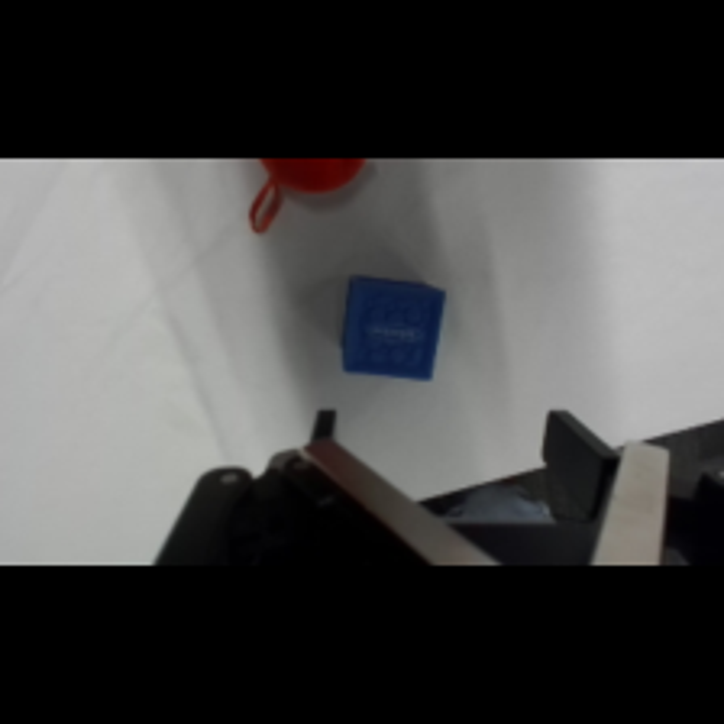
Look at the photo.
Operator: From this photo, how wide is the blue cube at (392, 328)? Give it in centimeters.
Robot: Close to 5.5 cm.
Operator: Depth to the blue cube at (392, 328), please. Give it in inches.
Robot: Its depth is about 9.0 in.
